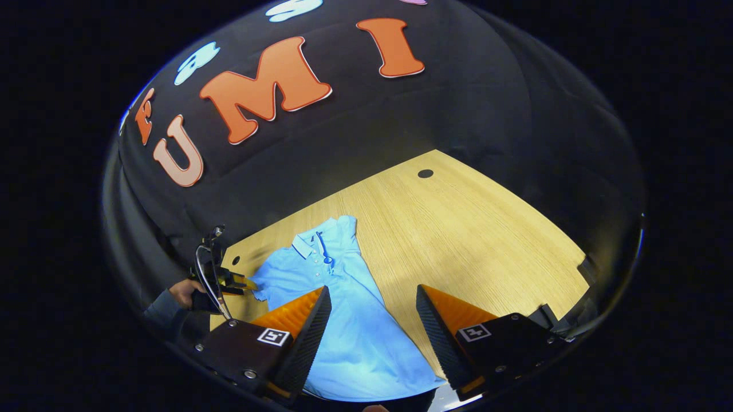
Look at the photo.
Q: need distance the shirt seen at <349, 332> to pixel <474, 103>
I need it in mm. Leave out the unit.
A: 823
Q: please estimate depth for pixel <265, 121>
I need it in mm. Leave out the unit.
A: 397
Q: Between pixel <371, 320> and pixel <279, 86>, how far is it (mm)? Leave out the unit.
A: 641
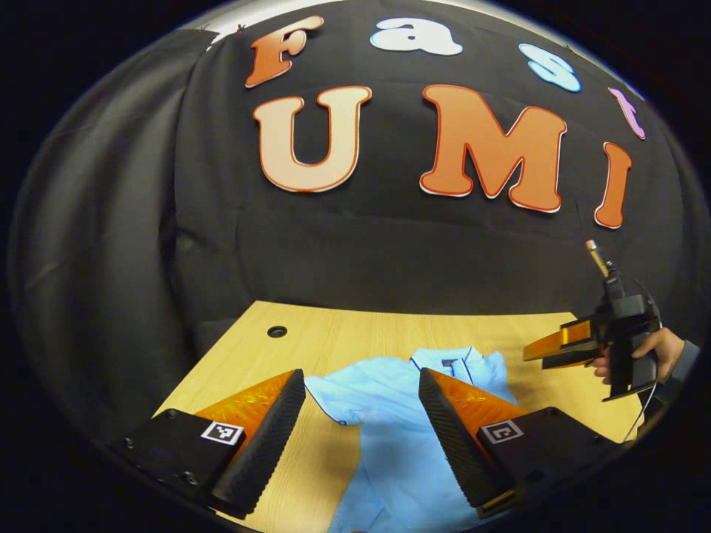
Q: need distance the shirt seen at <404, 444> to pixel <503, 380>
I need it in mm. Leave out the unit.
A: 269
Q: please estimate depth for the spread sleeve seen at <338, 396>
I need it in mm. Leave out the unit.
A: 397
Q: Between the spread sleeve seen at <338, 396> and pixel <284, 133>, how far is it (mm)? Leave out the unit.
A: 701
